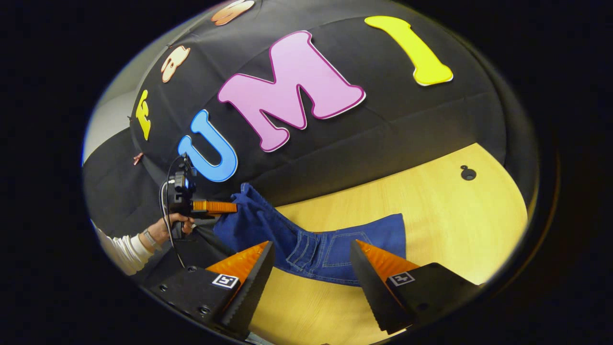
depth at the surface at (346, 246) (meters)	0.39
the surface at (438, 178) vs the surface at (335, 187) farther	surface at (335, 187)
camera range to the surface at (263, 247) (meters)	0.13
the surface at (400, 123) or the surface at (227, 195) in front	surface at (400, 123)
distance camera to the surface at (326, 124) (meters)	0.42
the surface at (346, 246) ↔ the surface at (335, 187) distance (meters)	0.27
